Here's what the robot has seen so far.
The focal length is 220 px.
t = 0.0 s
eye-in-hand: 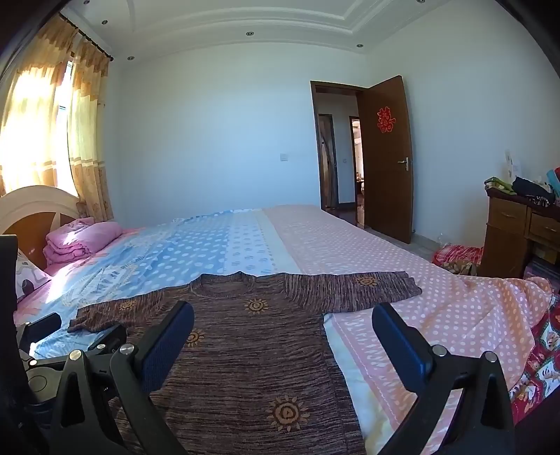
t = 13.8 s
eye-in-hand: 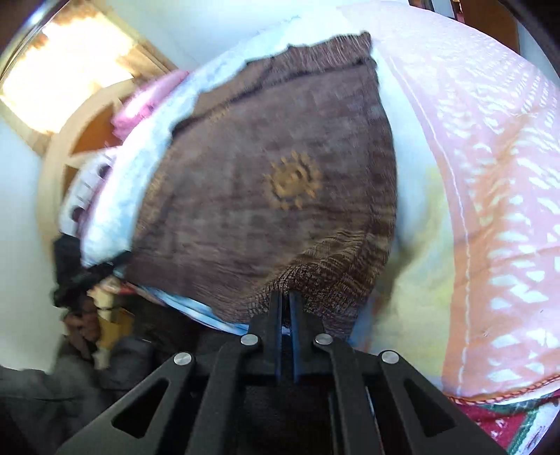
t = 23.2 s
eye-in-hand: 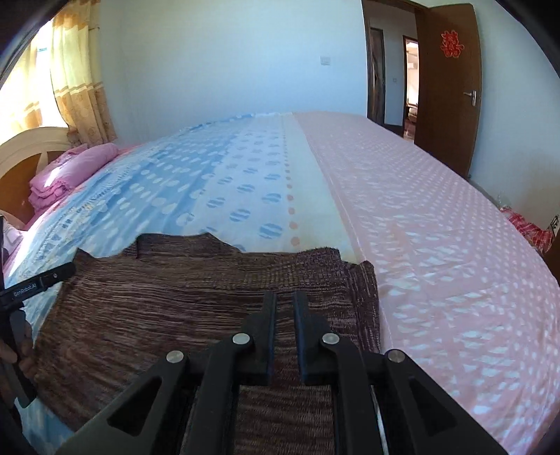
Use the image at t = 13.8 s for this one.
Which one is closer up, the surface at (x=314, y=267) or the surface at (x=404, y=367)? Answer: The surface at (x=404, y=367)
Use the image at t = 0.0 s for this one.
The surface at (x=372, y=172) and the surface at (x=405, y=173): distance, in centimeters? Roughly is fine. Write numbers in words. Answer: Sixty-six centimetres
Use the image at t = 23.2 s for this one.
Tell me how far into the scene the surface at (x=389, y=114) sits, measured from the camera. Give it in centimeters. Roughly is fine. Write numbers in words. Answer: Three hundred seven centimetres
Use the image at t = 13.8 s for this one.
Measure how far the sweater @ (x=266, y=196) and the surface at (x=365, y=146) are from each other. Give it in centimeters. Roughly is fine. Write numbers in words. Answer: Nine centimetres
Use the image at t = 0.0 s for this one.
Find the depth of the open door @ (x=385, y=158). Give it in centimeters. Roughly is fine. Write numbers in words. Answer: Two hundred thirty-five centimetres
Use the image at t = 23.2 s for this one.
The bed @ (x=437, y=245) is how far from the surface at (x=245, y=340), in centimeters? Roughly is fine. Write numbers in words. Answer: Twenty-six centimetres
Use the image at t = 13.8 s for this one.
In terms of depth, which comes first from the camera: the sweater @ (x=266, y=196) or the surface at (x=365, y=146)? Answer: The surface at (x=365, y=146)
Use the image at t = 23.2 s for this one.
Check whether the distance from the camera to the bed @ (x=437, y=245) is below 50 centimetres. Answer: Yes
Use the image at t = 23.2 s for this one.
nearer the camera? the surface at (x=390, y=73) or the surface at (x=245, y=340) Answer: The surface at (x=245, y=340)
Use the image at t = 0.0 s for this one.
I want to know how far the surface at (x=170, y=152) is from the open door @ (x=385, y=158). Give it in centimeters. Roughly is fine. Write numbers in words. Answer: Two hundred sixty-two centimetres
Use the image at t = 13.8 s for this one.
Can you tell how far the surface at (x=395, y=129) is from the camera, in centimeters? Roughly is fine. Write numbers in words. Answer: Fifteen centimetres
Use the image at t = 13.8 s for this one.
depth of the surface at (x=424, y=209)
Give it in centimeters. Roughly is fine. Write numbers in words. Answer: Twelve centimetres
